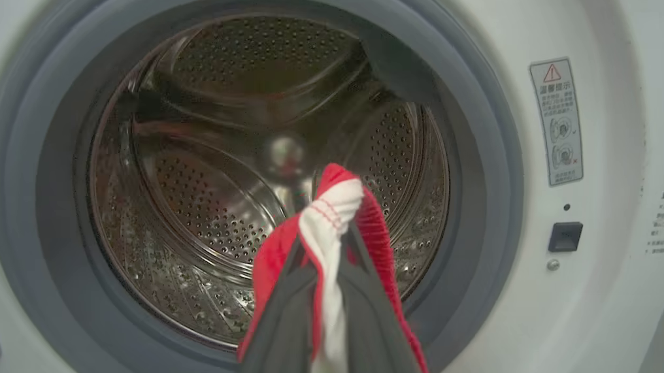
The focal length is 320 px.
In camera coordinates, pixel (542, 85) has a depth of 0.187 metres.
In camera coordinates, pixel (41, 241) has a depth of 0.185 metres.
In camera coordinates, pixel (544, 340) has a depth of 0.243 metres.
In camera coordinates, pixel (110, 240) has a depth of 0.275 metres.
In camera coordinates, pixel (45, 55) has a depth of 0.151 metres.
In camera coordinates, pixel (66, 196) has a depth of 0.208 metres.
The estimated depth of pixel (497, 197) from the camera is 0.204 metres.
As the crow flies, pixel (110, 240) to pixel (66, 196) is 0.079 metres.
